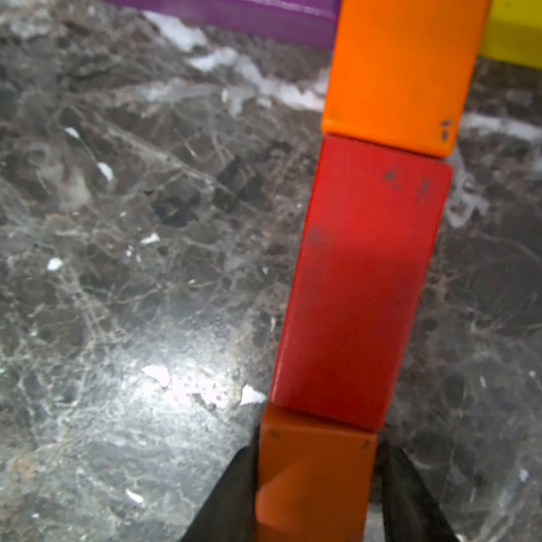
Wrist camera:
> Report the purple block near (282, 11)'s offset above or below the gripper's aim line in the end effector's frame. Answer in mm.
Move the gripper 104 mm up.
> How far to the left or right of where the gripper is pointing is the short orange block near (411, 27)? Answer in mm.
Close to 19 mm to the right.
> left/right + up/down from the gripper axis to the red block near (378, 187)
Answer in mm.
Move 13 mm to the right and 73 mm up.
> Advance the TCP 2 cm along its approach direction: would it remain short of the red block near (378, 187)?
No
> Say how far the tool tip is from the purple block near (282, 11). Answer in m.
The purple block near (282, 11) is 0.106 m away.
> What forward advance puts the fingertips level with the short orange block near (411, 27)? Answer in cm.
Around 1.7 cm forward.
